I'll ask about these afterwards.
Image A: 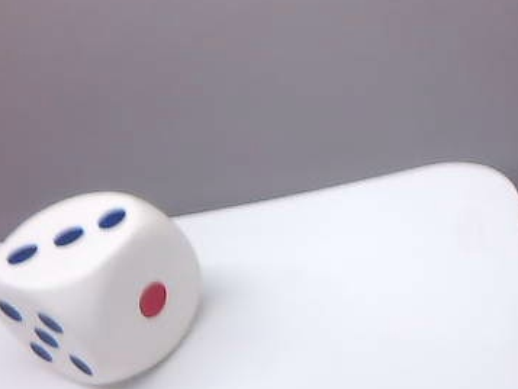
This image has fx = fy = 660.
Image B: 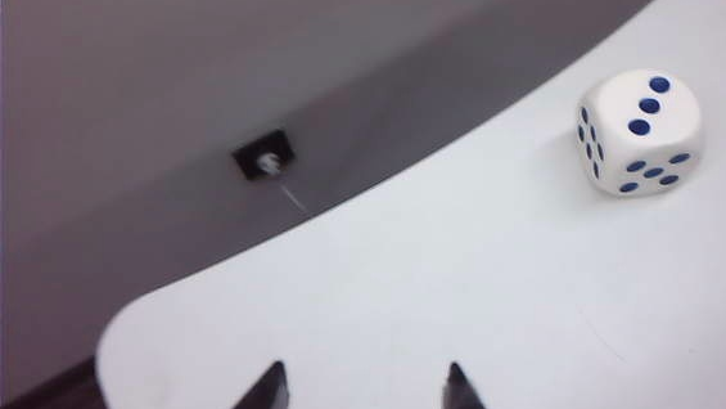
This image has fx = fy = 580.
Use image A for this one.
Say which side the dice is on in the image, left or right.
left

